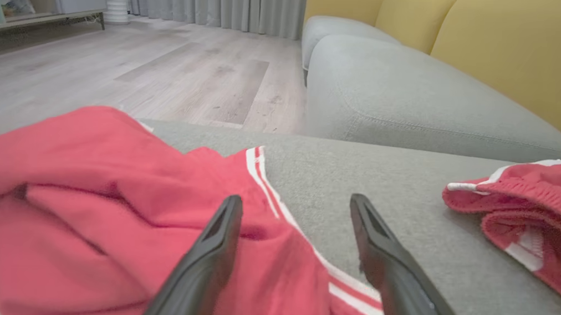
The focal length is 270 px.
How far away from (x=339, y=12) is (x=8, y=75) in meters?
2.383

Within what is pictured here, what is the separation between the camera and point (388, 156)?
292 mm

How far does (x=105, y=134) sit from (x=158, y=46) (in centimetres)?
232.2

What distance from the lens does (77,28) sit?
234.2 centimetres

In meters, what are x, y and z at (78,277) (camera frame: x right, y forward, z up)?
(-0.072, 0.095, -0.043)

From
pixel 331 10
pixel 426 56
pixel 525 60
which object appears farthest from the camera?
pixel 331 10

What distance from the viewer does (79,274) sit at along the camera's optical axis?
0.312 feet

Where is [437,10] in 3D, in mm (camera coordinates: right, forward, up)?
(801, 1379, 752)

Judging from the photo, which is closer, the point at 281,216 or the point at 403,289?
the point at 403,289

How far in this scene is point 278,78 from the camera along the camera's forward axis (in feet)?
5.973

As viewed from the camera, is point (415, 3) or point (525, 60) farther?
point (415, 3)

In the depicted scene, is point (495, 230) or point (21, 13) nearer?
point (495, 230)

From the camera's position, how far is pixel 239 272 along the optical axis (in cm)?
8.7

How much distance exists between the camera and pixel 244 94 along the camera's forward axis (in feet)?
4.868

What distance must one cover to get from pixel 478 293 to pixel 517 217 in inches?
2.42

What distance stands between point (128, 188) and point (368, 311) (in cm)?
11.5

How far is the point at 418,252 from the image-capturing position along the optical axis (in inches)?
6.34

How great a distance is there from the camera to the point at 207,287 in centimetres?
6.5

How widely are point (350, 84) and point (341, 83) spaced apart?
40 mm

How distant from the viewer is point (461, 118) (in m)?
0.527

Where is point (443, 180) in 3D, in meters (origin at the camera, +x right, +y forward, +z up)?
(0.155, 0.246, -0.022)

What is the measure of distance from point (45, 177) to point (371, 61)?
840mm

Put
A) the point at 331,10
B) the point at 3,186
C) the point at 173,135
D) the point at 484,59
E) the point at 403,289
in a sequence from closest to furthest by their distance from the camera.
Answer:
1. the point at 403,289
2. the point at 3,186
3. the point at 173,135
4. the point at 484,59
5. the point at 331,10
